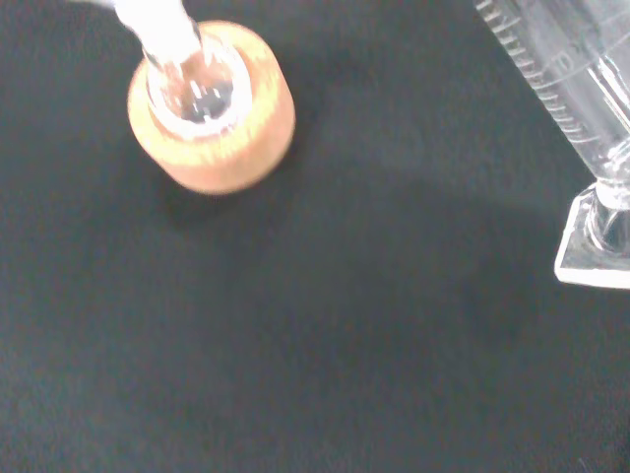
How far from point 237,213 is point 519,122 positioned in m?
0.153

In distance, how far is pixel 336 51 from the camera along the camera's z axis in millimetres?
334

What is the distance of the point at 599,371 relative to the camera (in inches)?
10.43

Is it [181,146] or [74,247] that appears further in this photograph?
[74,247]

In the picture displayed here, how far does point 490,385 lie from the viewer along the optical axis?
0.270 metres

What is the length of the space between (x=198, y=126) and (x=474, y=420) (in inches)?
7.30

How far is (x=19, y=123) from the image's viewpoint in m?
0.367

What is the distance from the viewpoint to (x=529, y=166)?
0.983 ft

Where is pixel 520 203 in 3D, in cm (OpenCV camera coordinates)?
(9.8, -1.7, 29.4)

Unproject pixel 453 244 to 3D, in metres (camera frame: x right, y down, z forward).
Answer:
(0.066, 0.004, 0.293)

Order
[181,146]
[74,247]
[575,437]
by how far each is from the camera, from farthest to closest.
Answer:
[74,247]
[181,146]
[575,437]

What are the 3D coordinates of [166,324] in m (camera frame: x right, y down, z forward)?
(-0.077, 0.044, 0.307)

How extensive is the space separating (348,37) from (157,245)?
0.509 ft

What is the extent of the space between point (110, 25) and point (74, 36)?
2.5 cm

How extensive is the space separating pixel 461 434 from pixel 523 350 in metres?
0.047

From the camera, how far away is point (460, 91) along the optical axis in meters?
0.318

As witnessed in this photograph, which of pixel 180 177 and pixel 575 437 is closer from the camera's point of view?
pixel 575 437

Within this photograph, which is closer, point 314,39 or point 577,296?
point 577,296

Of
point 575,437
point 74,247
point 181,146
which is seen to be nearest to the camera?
point 575,437

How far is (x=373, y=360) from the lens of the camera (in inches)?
11.12

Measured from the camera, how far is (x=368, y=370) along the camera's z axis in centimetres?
28.1

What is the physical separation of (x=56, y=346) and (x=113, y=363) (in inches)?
1.34

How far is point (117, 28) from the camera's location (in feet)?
1.233
